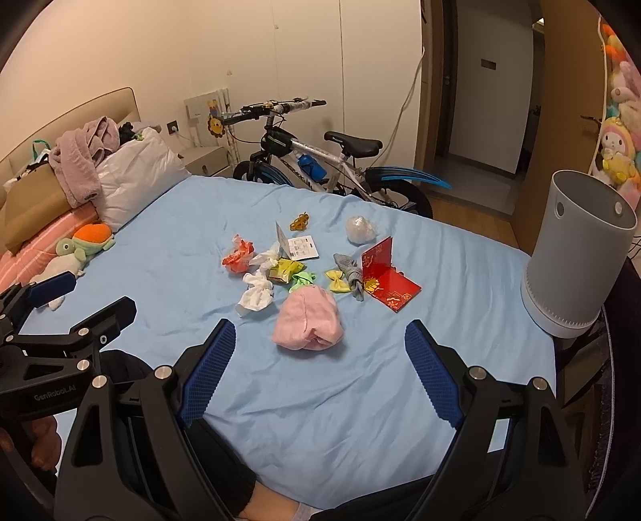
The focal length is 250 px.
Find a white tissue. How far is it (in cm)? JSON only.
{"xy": [361, 232], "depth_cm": 56.4}
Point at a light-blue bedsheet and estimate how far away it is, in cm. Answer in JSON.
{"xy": [339, 424], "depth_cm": 29.9}
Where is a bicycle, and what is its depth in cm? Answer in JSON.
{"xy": [372, 183], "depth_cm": 104.2}
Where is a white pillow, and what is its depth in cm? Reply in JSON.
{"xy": [136, 174], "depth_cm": 76.3}
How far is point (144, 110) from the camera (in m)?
1.088
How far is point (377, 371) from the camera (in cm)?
35.8
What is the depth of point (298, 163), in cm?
112.7
